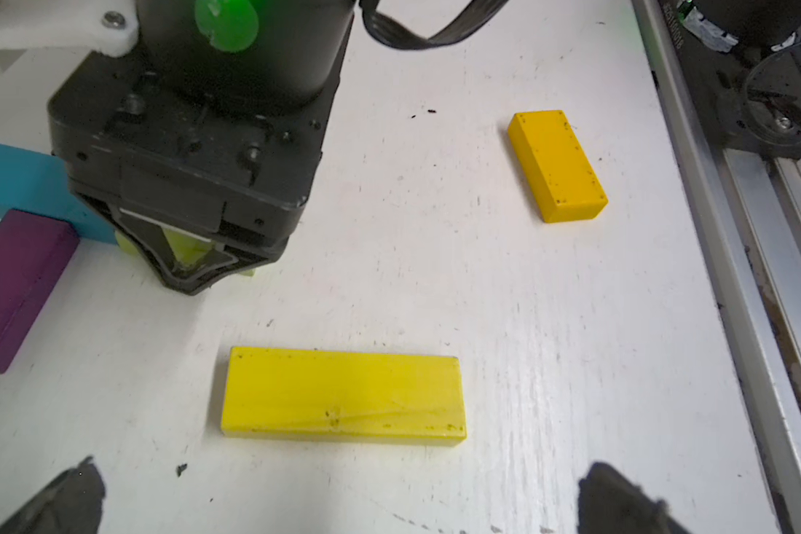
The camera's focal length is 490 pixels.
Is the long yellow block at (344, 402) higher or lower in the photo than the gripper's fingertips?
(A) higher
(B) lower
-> A
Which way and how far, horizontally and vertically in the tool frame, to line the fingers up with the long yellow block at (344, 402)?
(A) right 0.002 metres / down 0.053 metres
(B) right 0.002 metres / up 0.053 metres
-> A
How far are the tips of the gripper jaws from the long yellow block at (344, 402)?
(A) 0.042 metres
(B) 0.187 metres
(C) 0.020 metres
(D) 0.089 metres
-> D
